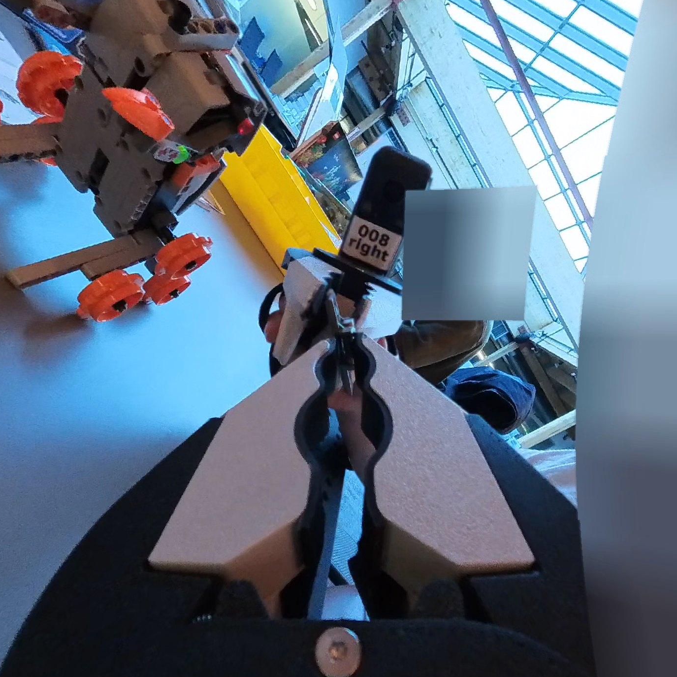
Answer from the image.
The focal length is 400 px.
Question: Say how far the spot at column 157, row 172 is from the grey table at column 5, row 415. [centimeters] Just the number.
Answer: 13.3

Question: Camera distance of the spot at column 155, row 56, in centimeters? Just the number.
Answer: 18.2

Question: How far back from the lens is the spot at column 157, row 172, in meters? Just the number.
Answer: 0.213

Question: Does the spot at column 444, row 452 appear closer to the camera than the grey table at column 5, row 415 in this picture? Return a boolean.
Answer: True

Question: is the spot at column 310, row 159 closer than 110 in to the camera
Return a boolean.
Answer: True

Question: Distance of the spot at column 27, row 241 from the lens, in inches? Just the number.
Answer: 9.3

